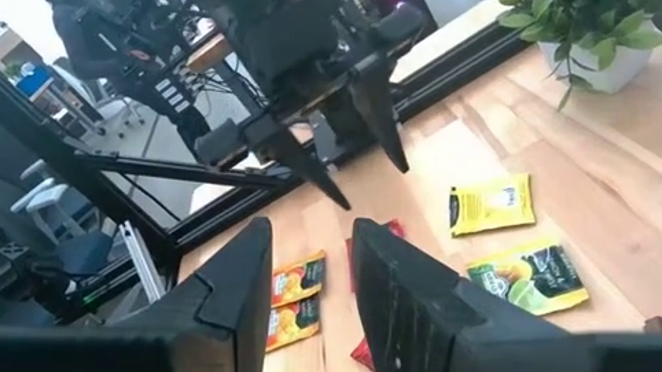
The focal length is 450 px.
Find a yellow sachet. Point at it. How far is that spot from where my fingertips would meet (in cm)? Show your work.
Where the fingertips would meet: pixel (311, 250), depth ≈ 10.9 cm
Yellow sachet: pixel (492, 205), depth ≈ 42.6 cm
Ahead = object depth − fingertip depth = 42.6 − 10.9 = 31.7 cm
Right of the fingertips ≈ 20.5 cm
Down from the fingertips ≈ 1.1 cm
Distance = √(ahead² + right² + down²) = √(31.7² + 20.5² + 1.1²) = 37.8 cm
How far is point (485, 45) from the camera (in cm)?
60.8
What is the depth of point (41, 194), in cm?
203.2
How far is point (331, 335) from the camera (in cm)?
44.0
